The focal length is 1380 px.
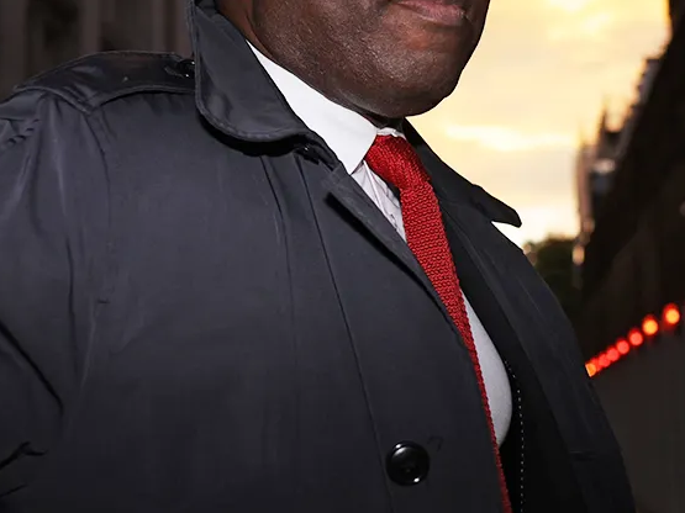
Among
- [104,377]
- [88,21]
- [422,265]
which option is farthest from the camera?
[88,21]

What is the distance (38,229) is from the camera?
1.50 m

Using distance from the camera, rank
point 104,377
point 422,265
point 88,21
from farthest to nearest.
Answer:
point 88,21 > point 422,265 > point 104,377

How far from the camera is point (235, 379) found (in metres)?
1.52

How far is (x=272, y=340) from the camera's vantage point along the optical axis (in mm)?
1560

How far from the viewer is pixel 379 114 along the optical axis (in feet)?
6.43

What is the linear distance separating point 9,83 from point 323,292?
26566mm

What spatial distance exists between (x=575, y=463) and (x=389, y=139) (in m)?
0.53

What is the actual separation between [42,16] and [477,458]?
101 ft

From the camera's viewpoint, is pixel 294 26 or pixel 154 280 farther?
pixel 294 26

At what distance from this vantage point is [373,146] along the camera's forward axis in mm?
1997

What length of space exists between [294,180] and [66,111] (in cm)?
29

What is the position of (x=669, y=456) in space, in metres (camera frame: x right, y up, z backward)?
(3.77, -2.30, -16.04)

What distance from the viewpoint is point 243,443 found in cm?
151

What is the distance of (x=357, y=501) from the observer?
154cm

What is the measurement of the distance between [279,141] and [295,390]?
33 cm

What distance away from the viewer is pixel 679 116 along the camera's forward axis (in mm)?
13981

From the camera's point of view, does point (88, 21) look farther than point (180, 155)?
Yes

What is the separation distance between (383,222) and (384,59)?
304 millimetres

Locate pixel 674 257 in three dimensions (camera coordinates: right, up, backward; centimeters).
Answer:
(352, 0, -1463)

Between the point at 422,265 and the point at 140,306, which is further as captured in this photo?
the point at 422,265

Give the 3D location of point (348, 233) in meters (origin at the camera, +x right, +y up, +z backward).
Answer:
(0.01, 0.03, -1.69)

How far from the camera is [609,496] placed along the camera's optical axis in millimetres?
1958
